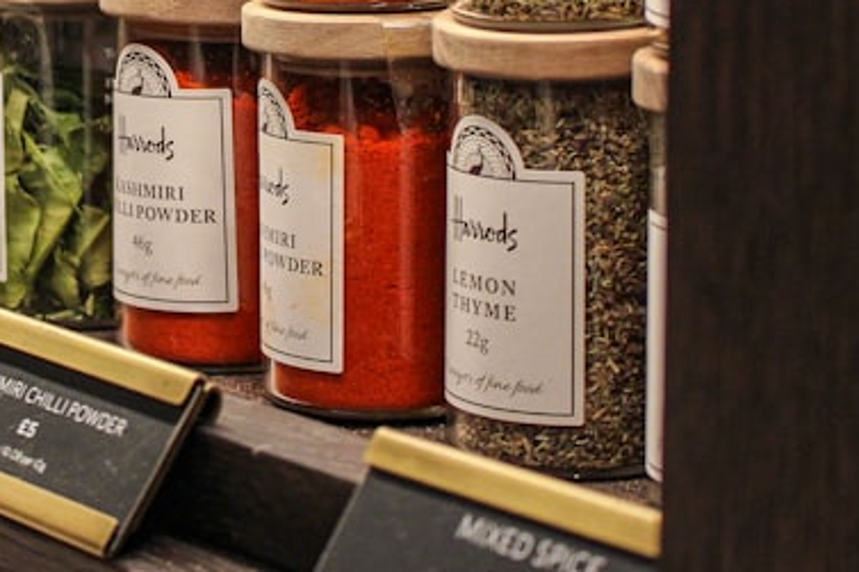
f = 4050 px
Operator: What length does the jar of thyme at x=545, y=247 have? Roughly is fine.
Robot: Approx. 0.11 metres
Operator: Measure the price tag with white lettering at x=42, y=422 to the jar of thyme at x=545, y=247, straight line. Roughly is fine.
Robot: Approx. 0.15 metres
Operator: Would you mind estimating how wide the jar of thyme at x=545, y=247 is? Roughly is fine.
Robot: Approx. 0.05 metres
Operator: At what distance from the camera does the jar of thyme at x=545, y=247 appear? Roughly is fine.
Robot: Approx. 1.02 metres
Operator: What's the distance from my viewpoint to the price tag with white lettering at x=42, y=422? Roughly is fine.
Robot: Approx. 1.08 metres
